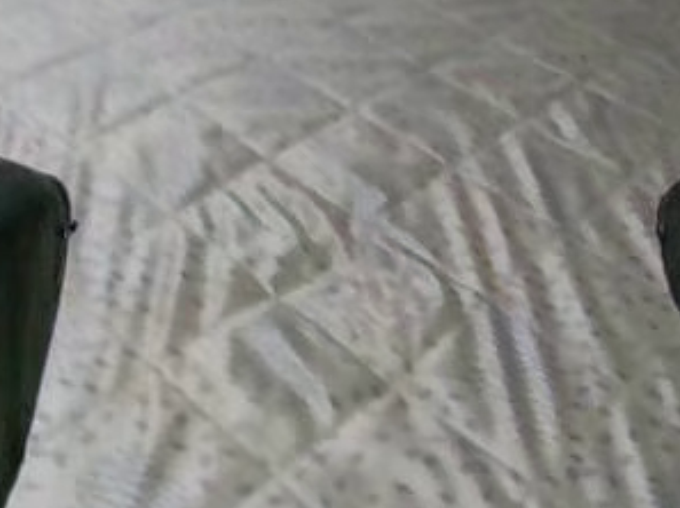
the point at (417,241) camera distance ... 62.2 cm
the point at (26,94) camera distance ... 67.2 cm
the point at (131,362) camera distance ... 52.3 cm
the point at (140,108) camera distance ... 67.9 cm
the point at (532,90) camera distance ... 76.8 cm
